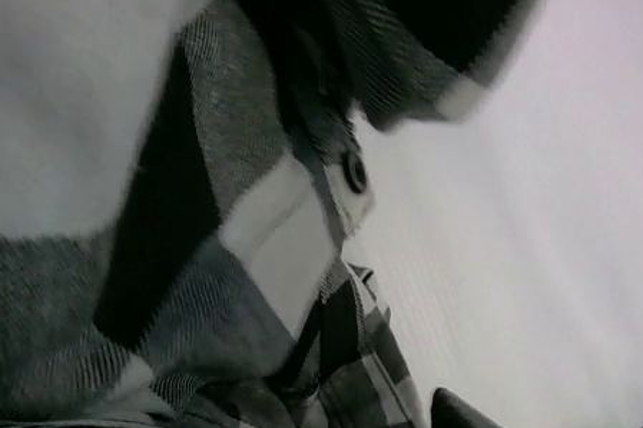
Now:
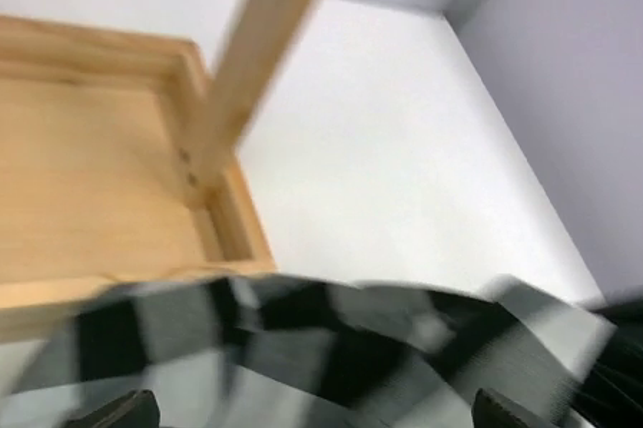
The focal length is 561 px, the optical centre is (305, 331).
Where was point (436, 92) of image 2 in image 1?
out of view
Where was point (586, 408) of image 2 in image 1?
moved
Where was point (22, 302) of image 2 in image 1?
out of view
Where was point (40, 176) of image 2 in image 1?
out of view
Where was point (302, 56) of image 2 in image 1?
out of view
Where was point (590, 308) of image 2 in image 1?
moved
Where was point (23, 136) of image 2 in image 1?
out of view
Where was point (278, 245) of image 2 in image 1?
out of view
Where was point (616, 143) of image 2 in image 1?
out of view
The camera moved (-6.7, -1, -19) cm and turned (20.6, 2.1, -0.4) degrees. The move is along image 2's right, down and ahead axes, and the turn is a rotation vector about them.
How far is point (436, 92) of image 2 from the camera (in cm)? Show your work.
In image 1: out of view, so can't triangulate
Depth by eye ≈ 72.5 cm
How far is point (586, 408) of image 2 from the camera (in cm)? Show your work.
In image 1: it moved, so can't triangulate
Depth by eye ≈ 24.6 cm
